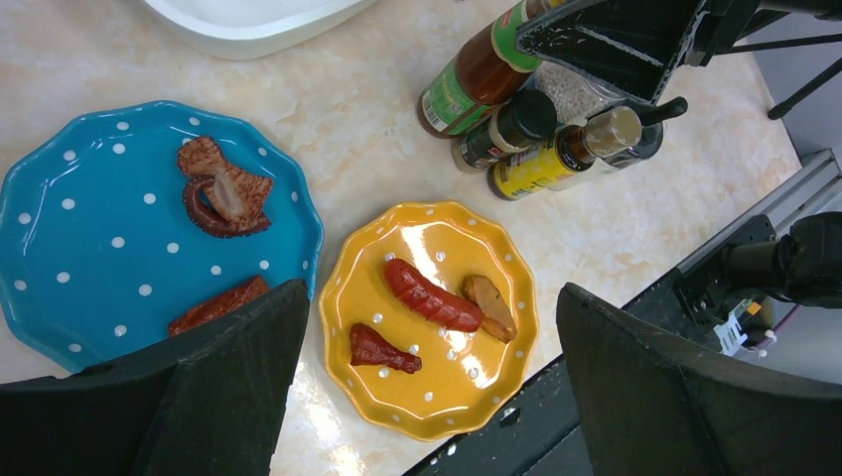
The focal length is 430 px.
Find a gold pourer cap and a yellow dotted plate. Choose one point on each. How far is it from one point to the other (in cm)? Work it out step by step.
Gold pourer cap: at (612, 129), depth ≈ 28.0 cm
Yellow dotted plate: at (440, 402), depth ≈ 36.2 cm
Difference in the image plane ≈ 23.7 cm
Depth difference = 36.2 − 28.0 = 8.2 cm
Total distance = √(difference in the image plane² + depth difference²) = √(23.7² + 8.2²) = 25.1 cm
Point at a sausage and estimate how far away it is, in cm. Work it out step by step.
Location: (440, 306)
Edge pixels: (384, 270), (476, 328)
Apparent size = √((476 − 384)² + (328 − 270)²) = 109 px
Actual size ≈ 9.1 cm
Depth = focal length × actual size ÷ apparent size = 430 × 9.1 ÷ 109 = 35.9 cm
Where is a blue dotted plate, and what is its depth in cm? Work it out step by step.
Location: (112, 265)
Edge pixels: (112, 110), (178, 316)
Apparent size = √((178 − 112)² + (316 − 110)²) = 216 px
Actual size ≈ 14.6 cm
Depth = focal length × actual size ÷ apparent size = 430 × 14.6 ÷ 216 = 29.1 cm
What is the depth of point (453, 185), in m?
0.403
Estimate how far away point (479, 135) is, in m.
0.357
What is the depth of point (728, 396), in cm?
6.4
